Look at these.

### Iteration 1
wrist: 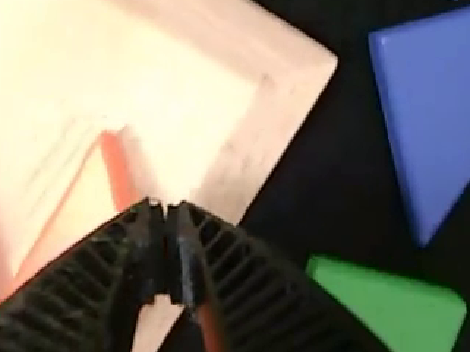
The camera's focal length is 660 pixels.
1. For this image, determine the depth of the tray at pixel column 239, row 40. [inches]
5.3 inches
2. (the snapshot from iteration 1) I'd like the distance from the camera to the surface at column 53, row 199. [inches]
5.6 inches
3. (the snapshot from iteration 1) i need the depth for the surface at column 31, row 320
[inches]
3.8 inches

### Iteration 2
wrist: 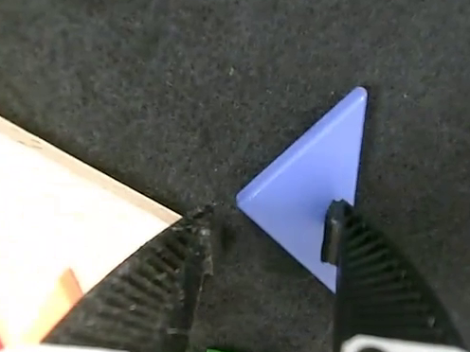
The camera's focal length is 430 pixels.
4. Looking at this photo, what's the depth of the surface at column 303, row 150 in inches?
4.9 inches
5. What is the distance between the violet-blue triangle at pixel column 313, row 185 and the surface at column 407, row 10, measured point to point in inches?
2.1 inches
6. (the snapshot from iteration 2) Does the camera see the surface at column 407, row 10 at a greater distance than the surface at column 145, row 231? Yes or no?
No
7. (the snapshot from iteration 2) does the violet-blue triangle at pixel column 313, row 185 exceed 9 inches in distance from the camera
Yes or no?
No
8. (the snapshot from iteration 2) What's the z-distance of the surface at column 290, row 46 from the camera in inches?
4.6 inches
